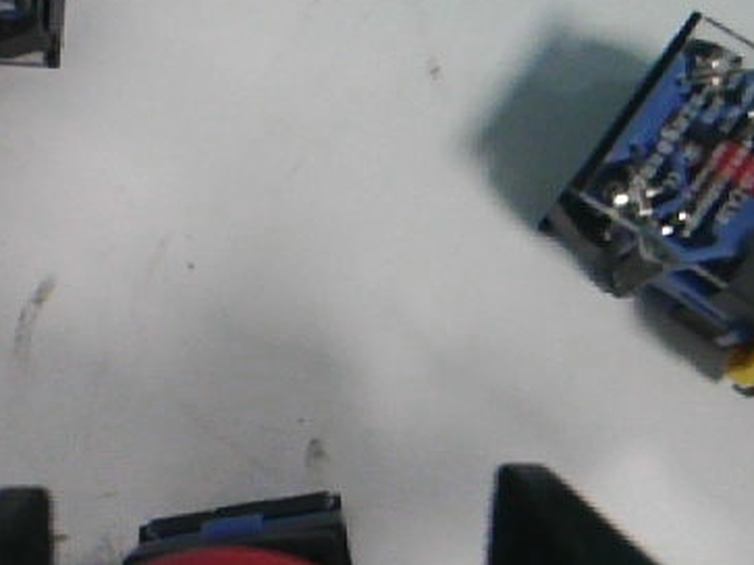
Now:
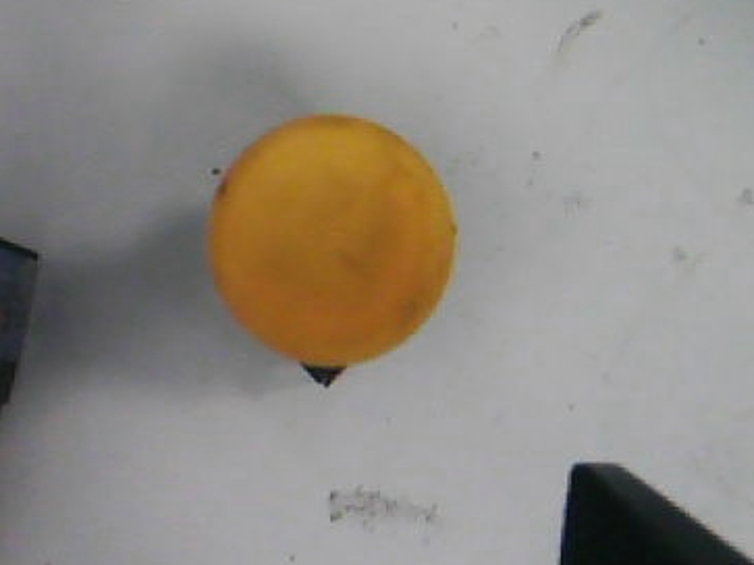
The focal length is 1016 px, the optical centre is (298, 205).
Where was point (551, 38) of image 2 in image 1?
[8, 333]
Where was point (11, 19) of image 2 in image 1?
out of view
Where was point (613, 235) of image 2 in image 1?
hidden
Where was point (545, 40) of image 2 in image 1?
[1, 339]
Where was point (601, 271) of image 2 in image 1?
out of view
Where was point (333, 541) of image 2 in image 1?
out of view
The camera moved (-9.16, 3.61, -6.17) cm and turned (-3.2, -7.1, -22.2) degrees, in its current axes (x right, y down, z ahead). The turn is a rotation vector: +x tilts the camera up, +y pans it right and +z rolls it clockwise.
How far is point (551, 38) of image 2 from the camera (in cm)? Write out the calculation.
Same point in image 1: (8, 333)
Lens distortion: small
With the camera's turn undone = (8, 333) rotated by (3.2, 7.1, 22.2) degrees = (123, 183)
Shift in x = 123 - 551 = -428 px
Pixels from centre = 123 - 298 = -175 px
Depth = (focal length · move right - pixels from centre · move ahead) / shift = (1016 · (-9.16) - (-175) · (-6.17)) / (-428) = (-9306.56 - 1079.75) / (-428) = -10386.31 / (-428) = 24.3 cm
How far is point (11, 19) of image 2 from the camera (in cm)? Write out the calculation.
Same point in image 1: out of view, so can't triangulate
Depth ≈ 24.8 cm
